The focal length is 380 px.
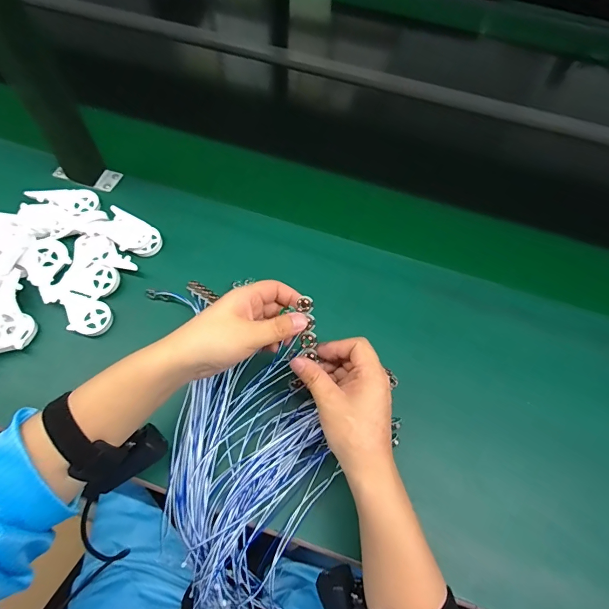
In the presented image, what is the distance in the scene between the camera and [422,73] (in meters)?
1.242

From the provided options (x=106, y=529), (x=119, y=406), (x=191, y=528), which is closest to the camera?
(x=119, y=406)

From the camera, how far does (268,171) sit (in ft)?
2.135

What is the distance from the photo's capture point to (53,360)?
0.471m

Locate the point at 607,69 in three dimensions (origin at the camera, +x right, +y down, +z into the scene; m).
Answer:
(0.877, -0.679, 1.099)

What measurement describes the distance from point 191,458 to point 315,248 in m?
0.401

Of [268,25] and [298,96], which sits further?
[298,96]

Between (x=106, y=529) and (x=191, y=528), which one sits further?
(x=106, y=529)

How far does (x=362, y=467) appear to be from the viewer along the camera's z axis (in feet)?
1.038

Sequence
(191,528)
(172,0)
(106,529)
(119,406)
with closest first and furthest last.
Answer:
(119,406) < (191,528) < (106,529) < (172,0)

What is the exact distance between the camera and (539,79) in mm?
1154

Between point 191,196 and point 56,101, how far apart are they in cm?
21.9

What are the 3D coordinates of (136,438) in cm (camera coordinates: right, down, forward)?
(-16.2, 12.9, 36.6)

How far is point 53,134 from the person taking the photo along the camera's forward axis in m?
0.549

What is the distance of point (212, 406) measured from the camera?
1.364ft

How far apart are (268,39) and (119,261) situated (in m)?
1.043

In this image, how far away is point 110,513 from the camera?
0.552m

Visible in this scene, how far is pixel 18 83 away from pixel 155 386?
0.450 m

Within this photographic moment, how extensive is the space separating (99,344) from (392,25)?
4.111ft

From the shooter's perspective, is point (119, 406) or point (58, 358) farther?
point (58, 358)

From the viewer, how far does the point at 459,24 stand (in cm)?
109.7

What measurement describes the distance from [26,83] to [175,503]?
21.73 inches

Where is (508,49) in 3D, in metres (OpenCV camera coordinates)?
(0.603, -0.754, 1.123)
